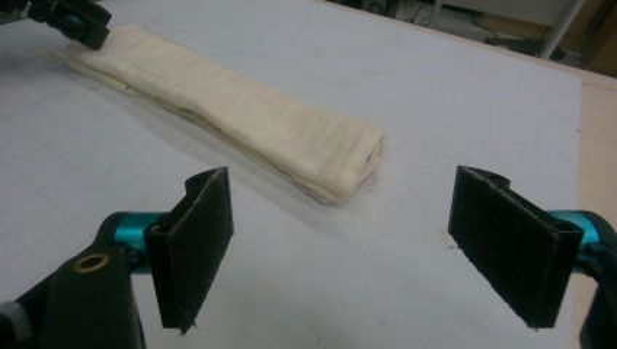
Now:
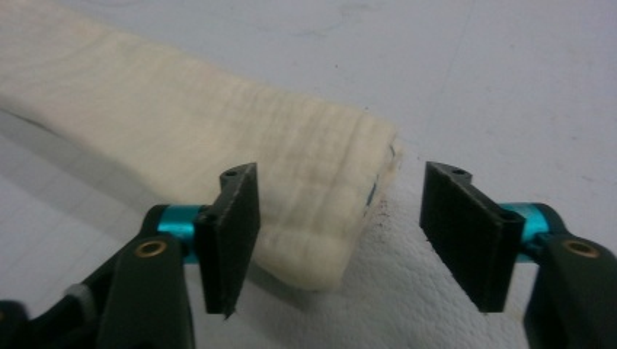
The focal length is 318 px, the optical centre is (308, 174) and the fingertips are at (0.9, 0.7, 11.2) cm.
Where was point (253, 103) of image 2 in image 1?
[307, 114]
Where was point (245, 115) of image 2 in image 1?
[301, 120]
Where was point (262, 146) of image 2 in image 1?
[311, 134]
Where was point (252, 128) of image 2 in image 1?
[305, 126]
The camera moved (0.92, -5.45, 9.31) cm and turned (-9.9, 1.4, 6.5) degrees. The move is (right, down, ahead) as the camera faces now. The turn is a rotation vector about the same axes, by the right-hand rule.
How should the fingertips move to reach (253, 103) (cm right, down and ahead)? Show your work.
In image 1: (307, 114)
Lens distortion: small
Without the rotation = (307, 114) rotated by (9.9, -1.4, -6.5) degrees = (289, 56)
Parallax in y = 56 - 103 = -47 px
Pixels from centre = 56 - 174 = -118 px
Depth = (focal length * move down - pixels from centre * move ahead) / parallax = (318 * (-5.45) - (-118) * 9.31) / (-47) = (-1733.1 - (-1098.58)) / (-47) = -634.52 / (-47) = 13.5 cm
Right of the camera = (x - centre x) * depth / focal length = (253 - 308) * 13.5 / 318 = -2.3 cm
Down from the camera = (y - centre y) * depth / focal length = (103 - 174) * 13.5 / 318 = -3.0 cm
Offset = (right, down, depth) - fingertips = (-2.3, -3.0, 13.5) - (0.9, 0.7, 11.2) = (-3.2, -3.7, 2.3) cm
Between the fingers? no
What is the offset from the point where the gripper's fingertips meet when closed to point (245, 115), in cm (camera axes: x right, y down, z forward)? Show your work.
In image 1: (301, 120)
Lens distortion: small
Without the rotation = (301, 120) rotated by (9.9, -1.4, -6.5) degrees = (283, 63)
Parallax in y = 63 - 115 = -52 px
Pixels from centre = 63 - 174 = -111 px
Depth = (focal length * move down - pixels from centre * move ahead) / parallax = (318 * (-5.45) - (-111) * 9.31) / (-52) = (-1733.1 - (-1033.41)) / (-52) = -699.69 / (-52) = 13.5 cm
Right of the camera = (x - centre x) * depth / focal length = (245 - 308) * 13.5 / 318 = -2.7 cm
Down from the camera = (y - centre y) * depth / focal length = (115 - 174) * 13.5 / 318 = -2.5 cm
Offset = (right, down, depth) - fingertips = (-2.7, -2.5, 13.5) - (0.9, 0.7, 11.2) = (-3.6, -3.2, 2.3) cm
Between the fingers? no
